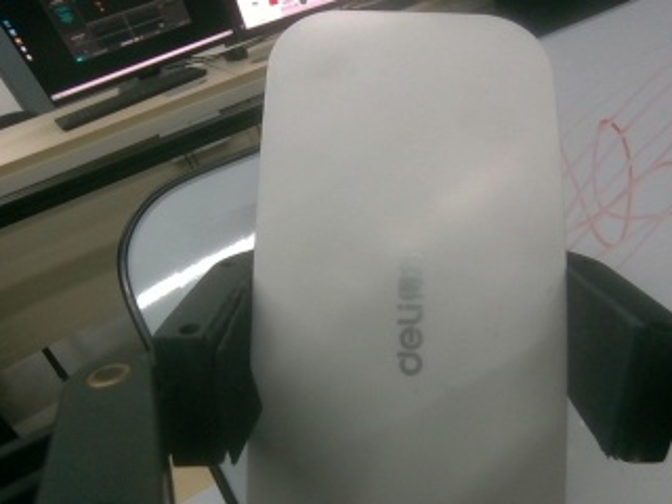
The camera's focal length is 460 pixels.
Is it the case that the eraser at pixel <408, 261> is closer to the camera than the surface at <85, 124>? True or false? true
What's the front-to-back distance from the surface at <477, 74> to the surface at <194, 80>, relative to the camera? No need to be exact. Reply in plain English. The depth gap between the surface at <477, 74> and the farther surface at <194, 80> is 130 cm.
Along the viewing direction, how far away is the surface at <99, 263>? No need to be exact. Reply in plain English. The camera sees the surface at <99, 263> at a depth of 125 cm.
How much farther than the surface at <49, 261> is the surface at <103, 68> from the camera? No need to be exact. Reply in plain English. Along the depth axis, the surface at <103, 68> lies beyond the surface at <49, 261> by 29 cm.
